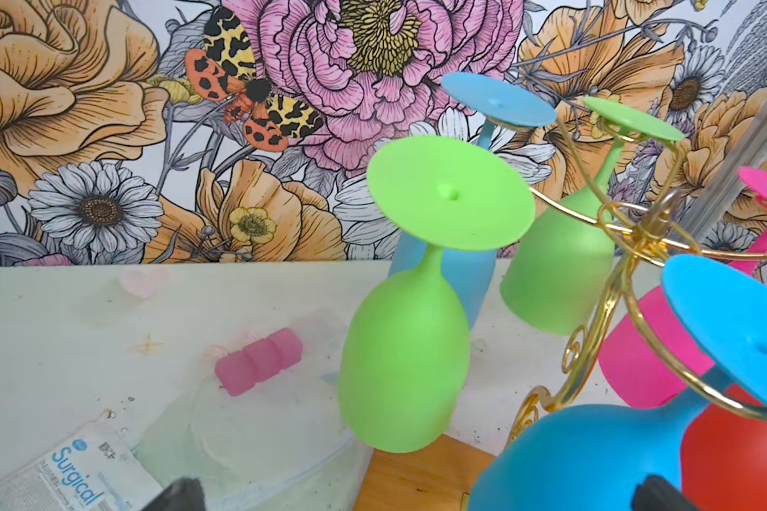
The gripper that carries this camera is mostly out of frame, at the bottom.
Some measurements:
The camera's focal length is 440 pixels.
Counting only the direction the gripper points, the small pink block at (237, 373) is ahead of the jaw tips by thirty centimetres.
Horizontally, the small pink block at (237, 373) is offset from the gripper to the left.
